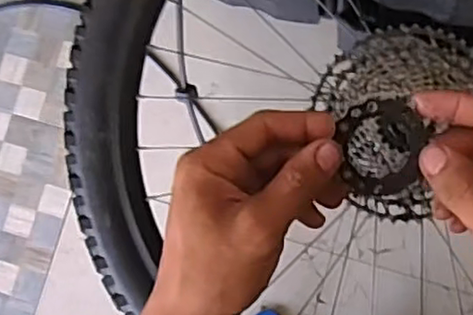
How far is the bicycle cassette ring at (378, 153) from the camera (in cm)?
35.0
